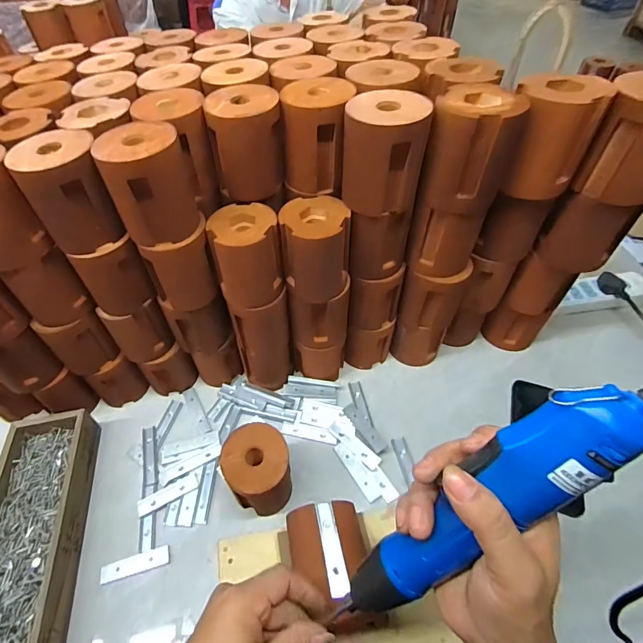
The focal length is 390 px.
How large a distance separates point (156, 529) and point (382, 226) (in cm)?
46.2

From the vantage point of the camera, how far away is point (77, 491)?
0.478m

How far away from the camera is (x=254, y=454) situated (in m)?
0.462

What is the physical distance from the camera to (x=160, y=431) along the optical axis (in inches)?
22.25

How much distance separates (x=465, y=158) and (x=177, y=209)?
0.937 ft

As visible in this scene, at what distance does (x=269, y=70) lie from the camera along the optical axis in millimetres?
424

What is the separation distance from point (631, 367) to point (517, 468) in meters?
0.586

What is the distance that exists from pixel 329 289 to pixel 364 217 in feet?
0.300

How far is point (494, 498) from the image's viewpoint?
0.247m

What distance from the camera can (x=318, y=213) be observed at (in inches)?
16.84

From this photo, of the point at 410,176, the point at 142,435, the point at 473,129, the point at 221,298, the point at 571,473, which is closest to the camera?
the point at 571,473

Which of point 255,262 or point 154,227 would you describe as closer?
point 154,227

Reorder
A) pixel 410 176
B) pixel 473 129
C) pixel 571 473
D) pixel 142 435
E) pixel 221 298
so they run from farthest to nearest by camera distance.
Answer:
pixel 142 435 → pixel 221 298 → pixel 410 176 → pixel 473 129 → pixel 571 473

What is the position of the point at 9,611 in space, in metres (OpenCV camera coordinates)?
(-0.329, 0.300, 0.400)

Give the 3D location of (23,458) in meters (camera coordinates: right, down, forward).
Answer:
(-0.402, 0.181, 0.496)

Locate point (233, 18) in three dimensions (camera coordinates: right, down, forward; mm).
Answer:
(-241, -830, 958)

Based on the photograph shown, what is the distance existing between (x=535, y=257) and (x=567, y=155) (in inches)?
6.25

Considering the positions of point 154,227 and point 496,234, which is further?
point 496,234

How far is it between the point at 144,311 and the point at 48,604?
0.321 metres

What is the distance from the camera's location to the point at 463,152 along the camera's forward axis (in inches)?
14.64

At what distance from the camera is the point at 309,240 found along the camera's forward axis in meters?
0.391

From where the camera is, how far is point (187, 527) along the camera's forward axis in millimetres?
500

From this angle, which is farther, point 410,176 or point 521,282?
point 521,282
